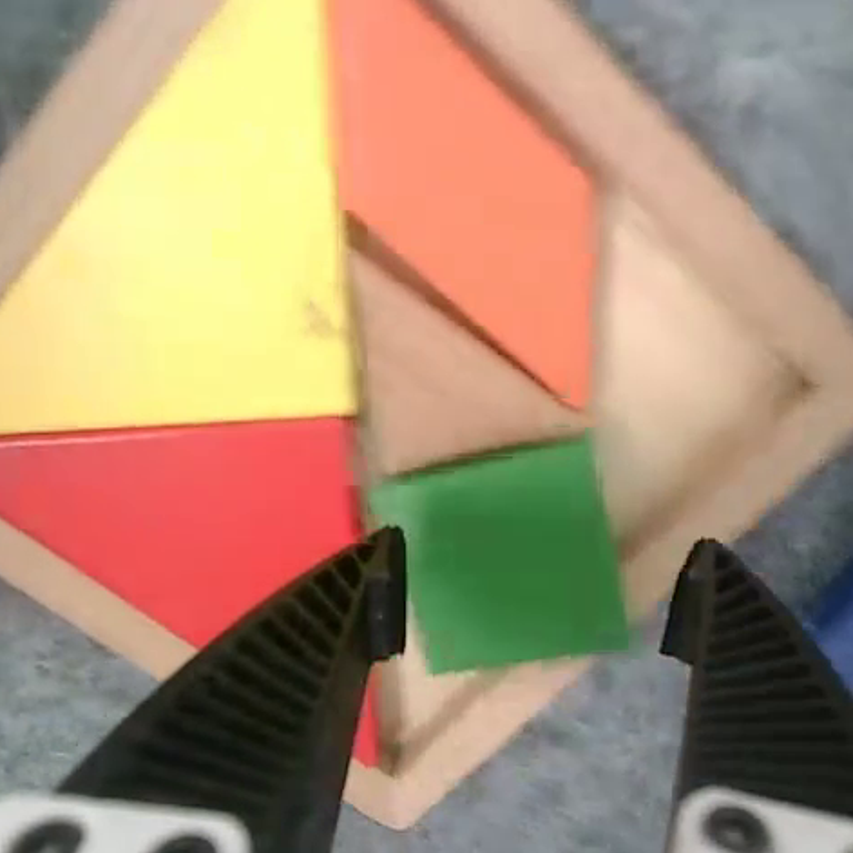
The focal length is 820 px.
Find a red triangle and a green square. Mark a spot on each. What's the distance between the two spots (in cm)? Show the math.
Red triangle: at (149, 502), depth ~ 14.2 cm
Green square: at (509, 555), depth ~ 14.4 cm
Difference in the image plane ~ 6.3 cm
Depth difference = 14.4 - 14.2 = 0.2 cm
Distance = sqrt(difference in the image plane**2 + depth difference**2) = sqrt(6.3**2 + 0.2**2) = 6.3 cm
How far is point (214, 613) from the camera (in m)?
0.150
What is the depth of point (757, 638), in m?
0.103
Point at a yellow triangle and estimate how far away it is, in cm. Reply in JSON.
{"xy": [182, 299], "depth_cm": 13.1}
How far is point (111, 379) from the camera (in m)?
0.135
